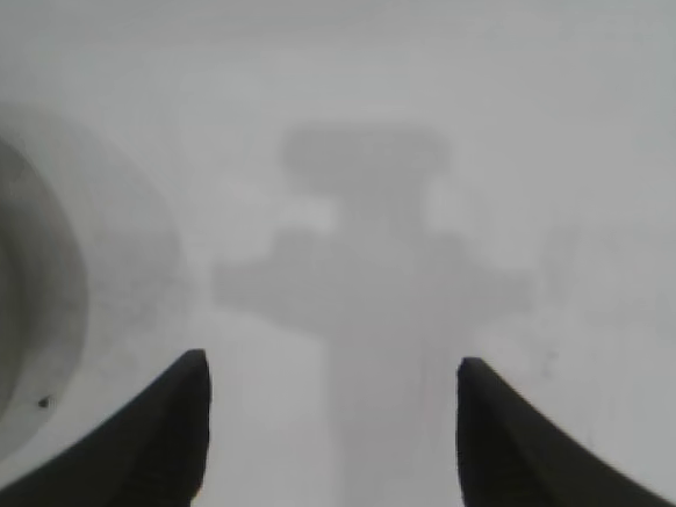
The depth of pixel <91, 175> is 33.4 cm.
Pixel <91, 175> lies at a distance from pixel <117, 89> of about 5.0 cm.
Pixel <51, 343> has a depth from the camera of 34.0 cm.
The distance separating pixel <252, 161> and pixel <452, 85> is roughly 11.5 cm.
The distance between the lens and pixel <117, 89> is 33.0 cm.
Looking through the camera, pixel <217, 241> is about 33.0 cm away.
